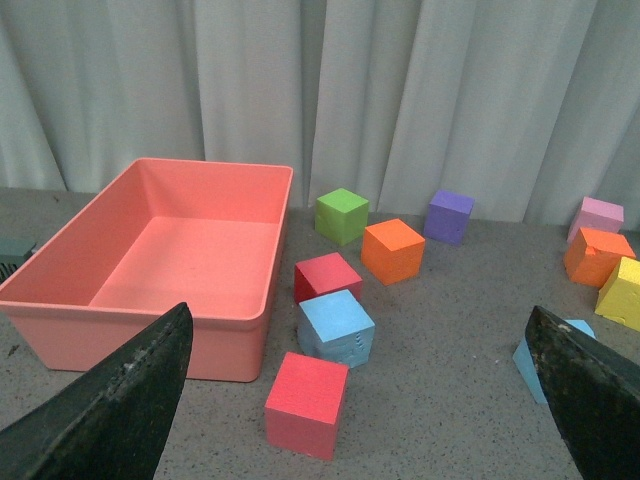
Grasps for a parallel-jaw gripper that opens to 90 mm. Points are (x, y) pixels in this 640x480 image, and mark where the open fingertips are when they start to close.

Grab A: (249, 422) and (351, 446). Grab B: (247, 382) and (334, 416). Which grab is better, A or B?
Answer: A

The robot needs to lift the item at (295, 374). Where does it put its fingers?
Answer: [[258, 400], [351, 432]]

